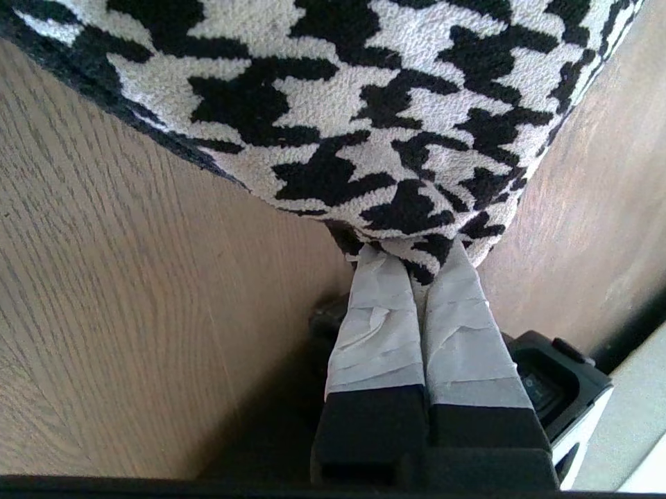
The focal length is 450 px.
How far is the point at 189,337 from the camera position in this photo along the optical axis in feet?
1.499

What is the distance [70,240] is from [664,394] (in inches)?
68.96

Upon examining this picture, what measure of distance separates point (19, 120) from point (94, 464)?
1.146ft

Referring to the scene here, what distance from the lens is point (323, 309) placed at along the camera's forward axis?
1.808 feet

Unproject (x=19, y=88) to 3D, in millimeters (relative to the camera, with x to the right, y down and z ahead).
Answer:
(-184, -95, 280)

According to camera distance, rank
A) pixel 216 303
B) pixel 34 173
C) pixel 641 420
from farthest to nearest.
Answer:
pixel 641 420, pixel 216 303, pixel 34 173

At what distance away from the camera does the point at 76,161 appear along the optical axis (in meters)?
0.318

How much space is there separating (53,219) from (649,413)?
1712mm

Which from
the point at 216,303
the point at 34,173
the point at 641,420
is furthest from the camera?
the point at 641,420

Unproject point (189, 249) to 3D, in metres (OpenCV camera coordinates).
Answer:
(-0.125, 0.000, 0.406)

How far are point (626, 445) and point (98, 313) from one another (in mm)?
1573

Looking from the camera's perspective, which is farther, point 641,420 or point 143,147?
point 641,420

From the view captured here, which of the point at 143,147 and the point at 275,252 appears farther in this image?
the point at 275,252

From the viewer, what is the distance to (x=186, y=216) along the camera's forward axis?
1.271 feet

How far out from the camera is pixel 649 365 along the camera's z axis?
4.881ft

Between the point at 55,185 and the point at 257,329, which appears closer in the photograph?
the point at 55,185

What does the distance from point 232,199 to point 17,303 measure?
0.175 metres

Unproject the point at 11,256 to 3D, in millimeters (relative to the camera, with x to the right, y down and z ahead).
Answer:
(-220, 5, 325)

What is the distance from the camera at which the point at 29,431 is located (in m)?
0.404

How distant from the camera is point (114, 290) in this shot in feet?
1.258

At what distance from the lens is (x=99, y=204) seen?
1.120 feet

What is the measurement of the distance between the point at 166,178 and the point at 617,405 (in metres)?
1.609

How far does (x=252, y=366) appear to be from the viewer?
0.535m
